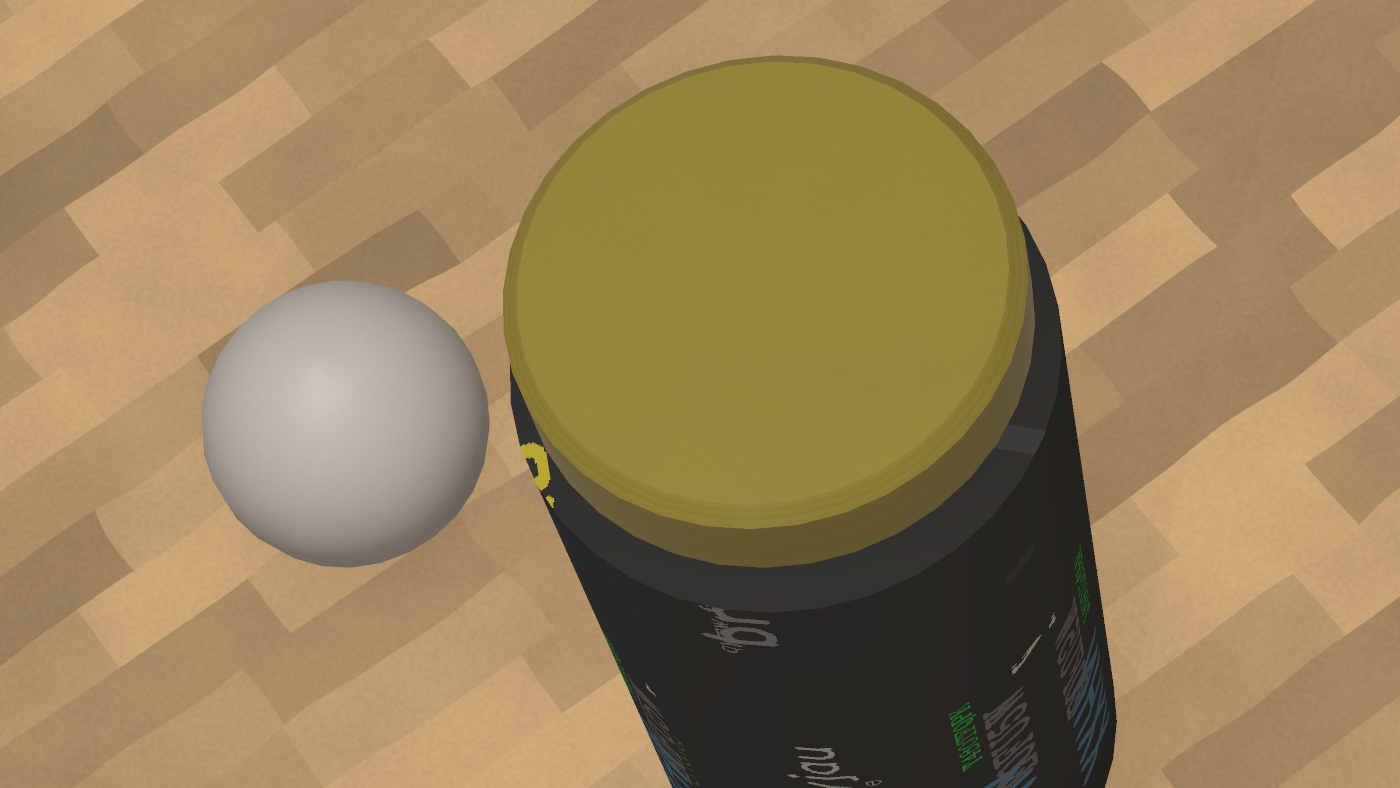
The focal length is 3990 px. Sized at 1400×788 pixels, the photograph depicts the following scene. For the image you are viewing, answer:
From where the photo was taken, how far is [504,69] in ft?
2.11

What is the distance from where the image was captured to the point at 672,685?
0.49 m

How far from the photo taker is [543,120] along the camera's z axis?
2.095 feet

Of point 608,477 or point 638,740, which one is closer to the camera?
point 608,477

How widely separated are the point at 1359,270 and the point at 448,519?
143mm

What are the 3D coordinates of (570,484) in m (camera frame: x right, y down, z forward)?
(-0.015, 0.010, 0.459)

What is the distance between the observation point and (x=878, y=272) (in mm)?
450

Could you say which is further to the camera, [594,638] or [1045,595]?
[594,638]

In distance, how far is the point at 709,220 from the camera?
45.6cm

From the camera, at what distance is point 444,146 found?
25.16 inches

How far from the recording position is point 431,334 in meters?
0.59

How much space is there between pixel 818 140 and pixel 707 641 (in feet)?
0.20

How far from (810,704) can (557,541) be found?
0.13m

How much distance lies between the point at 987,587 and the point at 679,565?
3.9cm

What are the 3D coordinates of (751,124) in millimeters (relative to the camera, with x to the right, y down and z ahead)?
(6, -31, 461)

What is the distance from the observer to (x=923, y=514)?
1.477 feet

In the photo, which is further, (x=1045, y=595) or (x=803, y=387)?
(x=1045, y=595)
